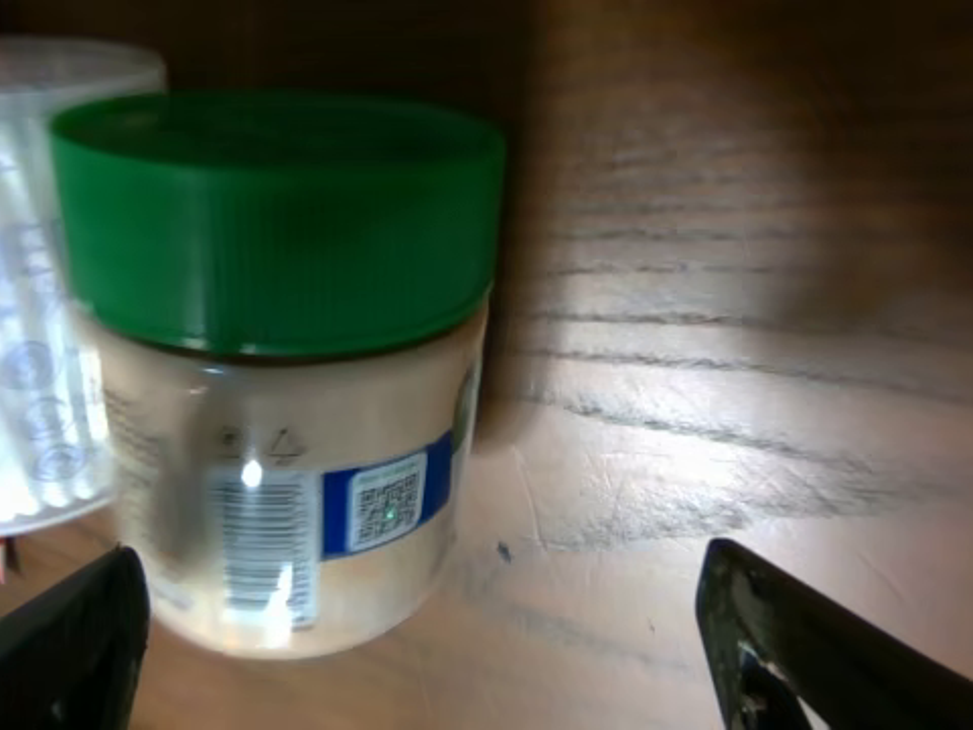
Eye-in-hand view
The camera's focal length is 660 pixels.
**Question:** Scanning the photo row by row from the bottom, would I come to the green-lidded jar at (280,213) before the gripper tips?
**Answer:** No.

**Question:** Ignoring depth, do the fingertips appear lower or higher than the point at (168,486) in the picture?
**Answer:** The fingertips are lower in the picture.

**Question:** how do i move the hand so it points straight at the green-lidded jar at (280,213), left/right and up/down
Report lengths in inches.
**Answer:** To point right at the green-lidded jar at (280,213), I need to shift 0.6 in to the left and 2.2 in up.

